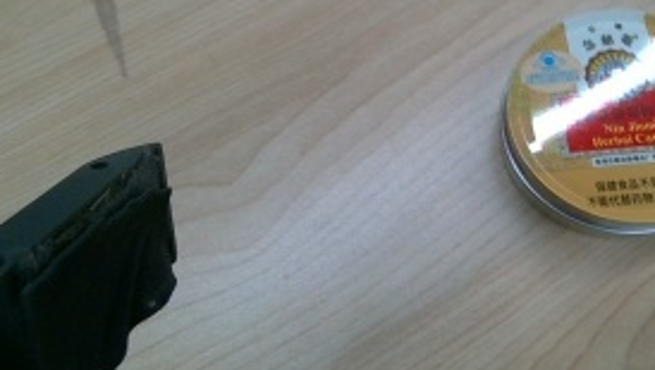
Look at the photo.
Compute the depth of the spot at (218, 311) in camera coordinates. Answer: Roughly 7.0 inches from the viewpoint.
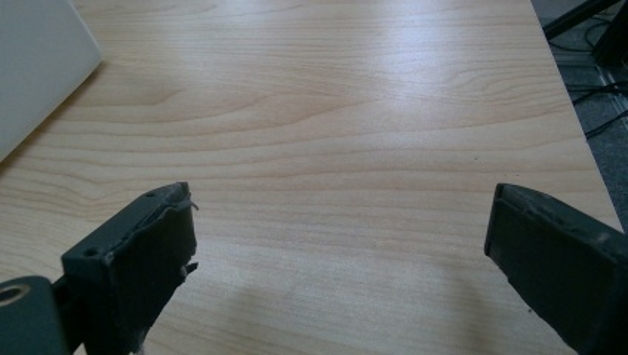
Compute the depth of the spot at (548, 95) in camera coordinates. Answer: Roughly 6.1 inches from the viewpoint.
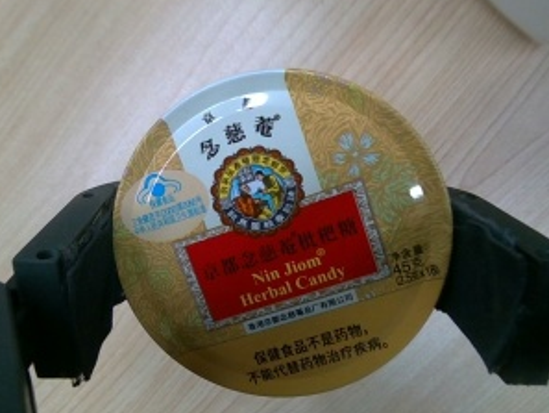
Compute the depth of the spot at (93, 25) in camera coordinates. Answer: Roughly 6.8 inches from the viewpoint.
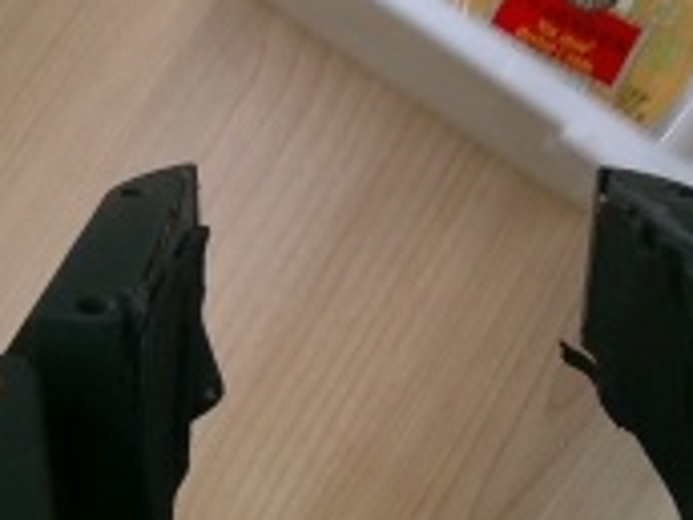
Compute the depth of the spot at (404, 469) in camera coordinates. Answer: Roughly 10.3 inches from the viewpoint.
